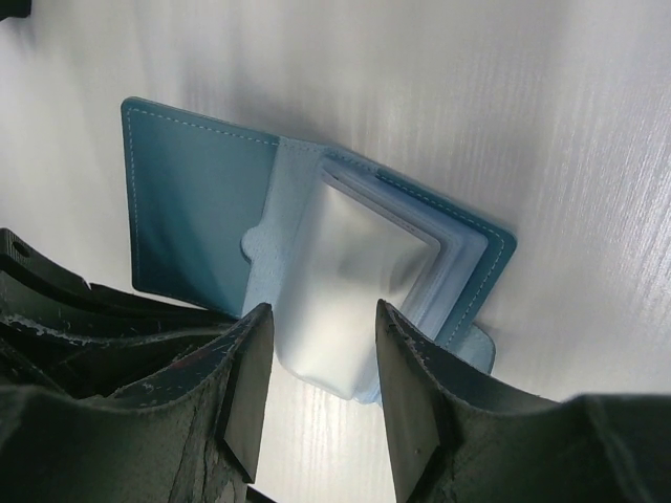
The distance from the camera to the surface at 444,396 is 69 mm.
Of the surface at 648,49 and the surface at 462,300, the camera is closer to the surface at 648,49.
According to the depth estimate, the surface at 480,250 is 147 mm from the camera.
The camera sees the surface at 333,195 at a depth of 158 mm.
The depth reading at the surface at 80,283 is 177 mm.
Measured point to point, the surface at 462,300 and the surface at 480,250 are 22 mm apart.
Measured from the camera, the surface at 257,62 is 171 mm away.
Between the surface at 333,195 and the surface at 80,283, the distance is 117 mm.
